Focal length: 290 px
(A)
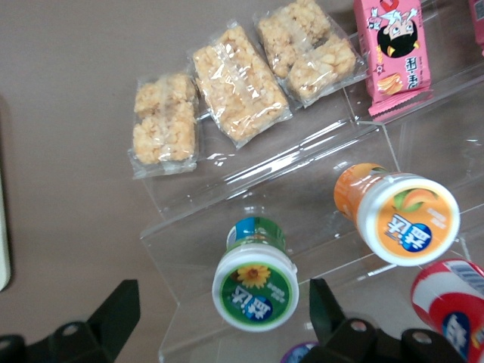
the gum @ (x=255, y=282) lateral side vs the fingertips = right
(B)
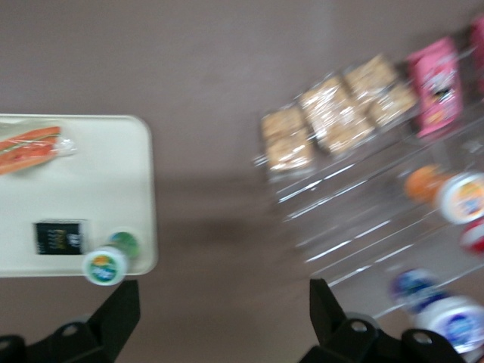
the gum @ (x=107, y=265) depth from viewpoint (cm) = 41.5
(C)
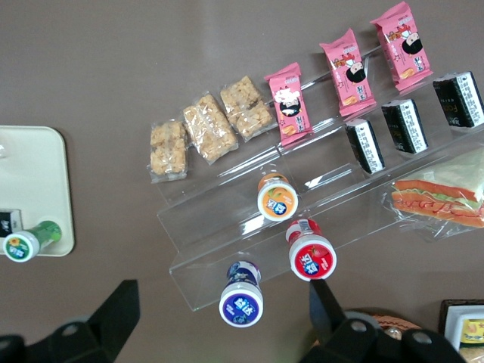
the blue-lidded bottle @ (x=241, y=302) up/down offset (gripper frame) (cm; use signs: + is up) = -12.1
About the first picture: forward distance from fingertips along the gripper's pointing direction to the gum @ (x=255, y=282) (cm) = 2.3
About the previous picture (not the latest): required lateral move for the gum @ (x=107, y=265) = left
